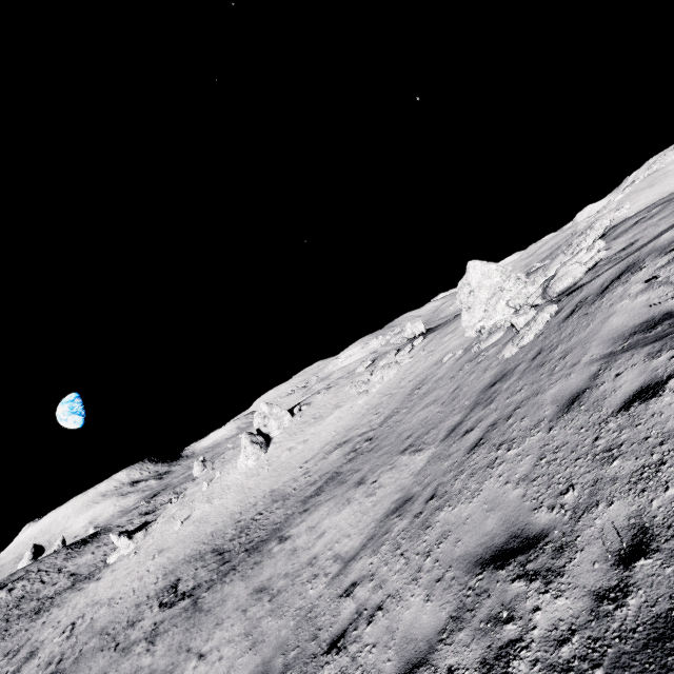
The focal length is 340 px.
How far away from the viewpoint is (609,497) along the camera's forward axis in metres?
3.44

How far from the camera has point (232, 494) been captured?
2608 centimetres

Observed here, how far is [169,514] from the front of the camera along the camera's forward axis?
31.7m

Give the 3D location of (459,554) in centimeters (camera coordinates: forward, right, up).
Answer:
(471, 172, -304)

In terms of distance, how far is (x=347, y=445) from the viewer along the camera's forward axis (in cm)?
1895

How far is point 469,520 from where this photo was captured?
5121 mm

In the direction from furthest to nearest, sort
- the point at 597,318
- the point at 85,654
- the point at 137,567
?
the point at 137,567, the point at 85,654, the point at 597,318

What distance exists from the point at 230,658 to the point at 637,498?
31.6ft

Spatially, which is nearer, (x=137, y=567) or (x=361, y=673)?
(x=361, y=673)

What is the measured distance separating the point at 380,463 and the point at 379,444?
2.70 meters

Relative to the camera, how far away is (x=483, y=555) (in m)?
4.31

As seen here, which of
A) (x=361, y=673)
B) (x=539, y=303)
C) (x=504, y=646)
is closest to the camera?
(x=504, y=646)

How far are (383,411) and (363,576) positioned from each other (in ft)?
42.7

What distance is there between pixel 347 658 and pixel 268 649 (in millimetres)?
3447

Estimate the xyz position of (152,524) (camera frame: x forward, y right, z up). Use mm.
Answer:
(34719, -19041, -19367)

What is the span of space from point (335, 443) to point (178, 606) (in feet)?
35.0

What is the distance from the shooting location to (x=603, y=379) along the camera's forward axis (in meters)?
4.99

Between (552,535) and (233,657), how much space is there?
856cm

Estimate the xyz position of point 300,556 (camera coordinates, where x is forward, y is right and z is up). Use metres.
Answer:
(10.44, -1.13, -6.80)

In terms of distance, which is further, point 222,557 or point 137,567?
point 137,567

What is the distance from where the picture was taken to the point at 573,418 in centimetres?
489

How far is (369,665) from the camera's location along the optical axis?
4539 millimetres

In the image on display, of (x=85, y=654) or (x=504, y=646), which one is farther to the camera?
(x=85, y=654)
